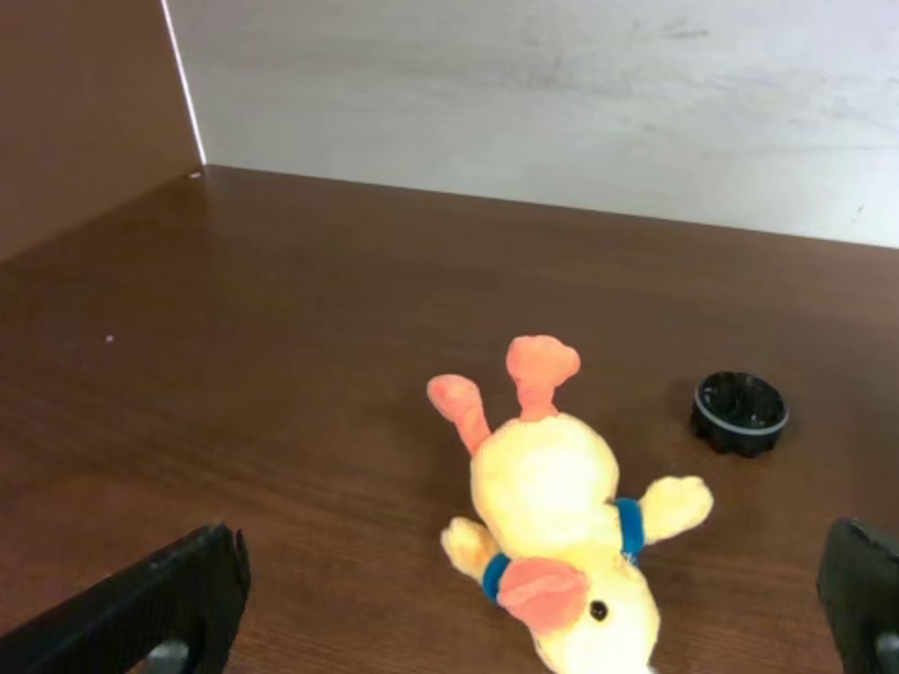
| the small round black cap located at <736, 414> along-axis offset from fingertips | 8.9 inches |
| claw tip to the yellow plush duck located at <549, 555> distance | 6.0 inches |
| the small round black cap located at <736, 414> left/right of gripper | right |
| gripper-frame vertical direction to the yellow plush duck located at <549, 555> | down |
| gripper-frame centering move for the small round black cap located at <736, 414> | right: 4.5 inches and down: 4.8 inches |
